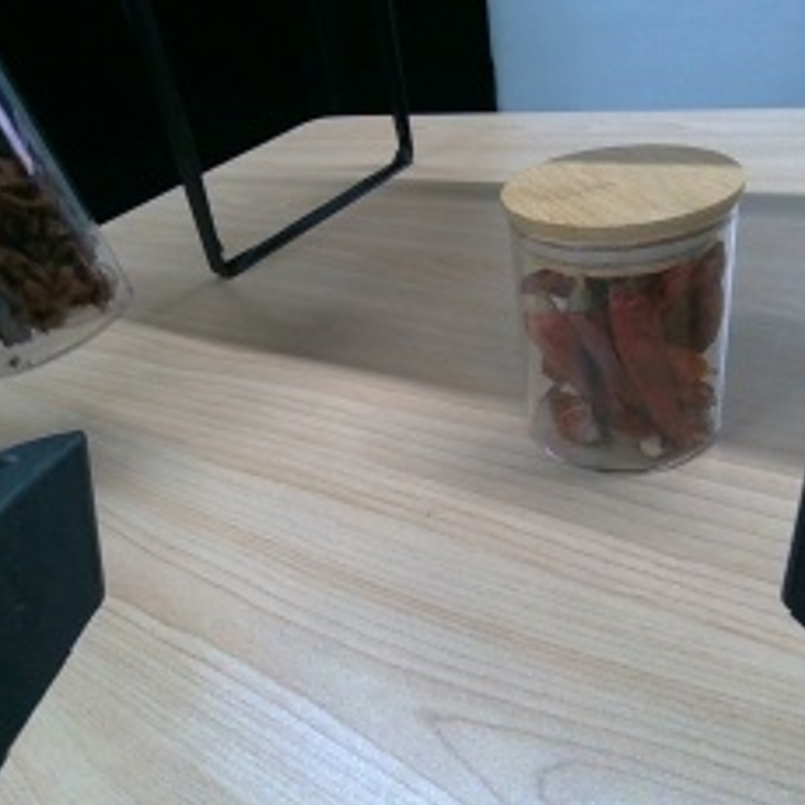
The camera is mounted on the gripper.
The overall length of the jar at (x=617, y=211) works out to eight centimetres.
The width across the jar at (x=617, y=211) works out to five centimetres.
